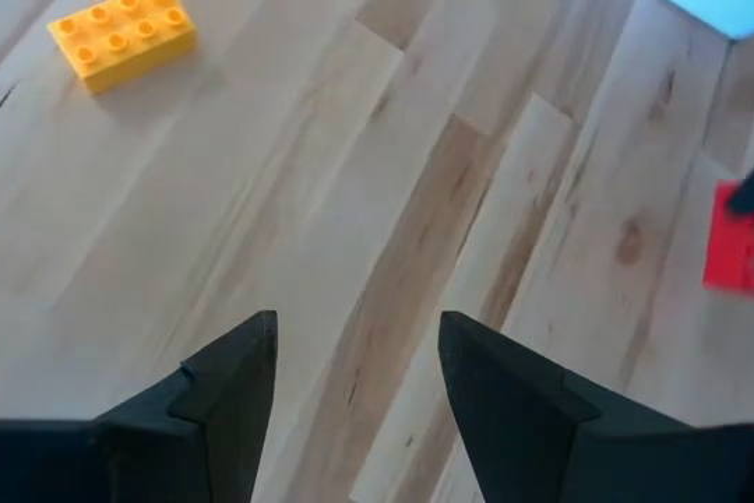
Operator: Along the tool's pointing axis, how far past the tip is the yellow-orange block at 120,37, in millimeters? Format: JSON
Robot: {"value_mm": 152}
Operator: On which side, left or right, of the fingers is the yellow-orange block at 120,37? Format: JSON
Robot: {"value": "left"}
